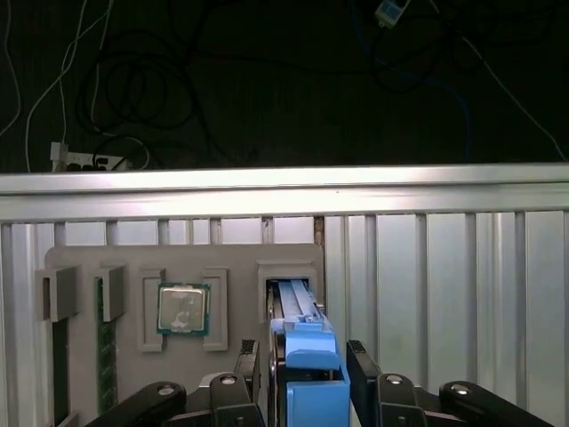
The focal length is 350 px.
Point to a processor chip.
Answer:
(184, 308)

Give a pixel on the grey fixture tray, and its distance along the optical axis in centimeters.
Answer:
(125,261), 25.7 centimeters

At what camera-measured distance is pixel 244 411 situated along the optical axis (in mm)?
89

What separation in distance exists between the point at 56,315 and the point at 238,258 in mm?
128

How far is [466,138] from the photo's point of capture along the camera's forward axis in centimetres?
110.7

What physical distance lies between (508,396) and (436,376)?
6.2cm

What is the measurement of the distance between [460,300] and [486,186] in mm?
92

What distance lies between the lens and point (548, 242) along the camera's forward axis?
276 mm

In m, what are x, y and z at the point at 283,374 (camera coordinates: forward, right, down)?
(0.122, 0.000, 0.054)

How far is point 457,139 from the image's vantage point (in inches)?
43.53

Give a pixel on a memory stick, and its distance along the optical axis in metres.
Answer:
(105, 357), 0.242 metres

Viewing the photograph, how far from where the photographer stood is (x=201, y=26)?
3.527ft

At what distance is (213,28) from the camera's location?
107.5cm

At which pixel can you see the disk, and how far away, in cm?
[302,311], 16.3 cm

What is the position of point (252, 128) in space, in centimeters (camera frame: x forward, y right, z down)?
(108.7, -10.1, -27.7)

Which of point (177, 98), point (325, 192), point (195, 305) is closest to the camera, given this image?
point (195, 305)

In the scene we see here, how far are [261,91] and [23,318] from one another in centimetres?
95.2

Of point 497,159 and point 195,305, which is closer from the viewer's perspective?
point 195,305

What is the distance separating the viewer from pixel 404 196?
0.894 ft

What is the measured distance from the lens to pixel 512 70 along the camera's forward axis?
1.104 m
